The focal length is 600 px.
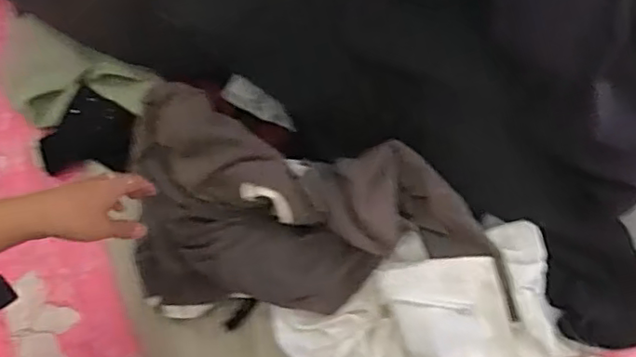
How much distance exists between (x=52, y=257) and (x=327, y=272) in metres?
0.47

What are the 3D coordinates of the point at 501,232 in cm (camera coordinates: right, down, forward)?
(27.9, 8.3, 91.1)

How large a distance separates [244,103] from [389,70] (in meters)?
0.22

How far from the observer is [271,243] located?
85.1 cm

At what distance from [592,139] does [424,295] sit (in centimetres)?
31.2

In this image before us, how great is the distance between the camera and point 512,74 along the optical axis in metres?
0.81

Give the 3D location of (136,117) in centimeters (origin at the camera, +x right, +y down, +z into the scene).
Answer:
(-29.4, -9.9, 96.8)

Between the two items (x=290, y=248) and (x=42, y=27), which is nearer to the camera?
(x=290, y=248)

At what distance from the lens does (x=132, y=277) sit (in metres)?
0.98

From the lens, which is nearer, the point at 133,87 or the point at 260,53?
the point at 260,53

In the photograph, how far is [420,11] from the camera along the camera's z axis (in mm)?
785

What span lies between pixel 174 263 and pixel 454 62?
49.0 centimetres

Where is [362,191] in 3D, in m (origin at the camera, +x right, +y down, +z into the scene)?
(0.064, 0.018, 0.856)

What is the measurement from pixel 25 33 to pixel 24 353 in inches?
21.89

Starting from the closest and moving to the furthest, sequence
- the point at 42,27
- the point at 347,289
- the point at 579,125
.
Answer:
the point at 579,125
the point at 347,289
the point at 42,27

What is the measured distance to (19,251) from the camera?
3.233 ft

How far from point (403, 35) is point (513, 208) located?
0.30 metres

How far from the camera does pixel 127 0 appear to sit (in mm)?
882

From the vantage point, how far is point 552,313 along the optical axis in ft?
2.98

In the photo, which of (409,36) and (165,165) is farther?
(165,165)

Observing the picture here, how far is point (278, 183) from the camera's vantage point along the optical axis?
846 millimetres

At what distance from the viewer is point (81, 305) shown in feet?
3.19

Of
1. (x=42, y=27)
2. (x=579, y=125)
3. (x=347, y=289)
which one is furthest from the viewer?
(x=42, y=27)
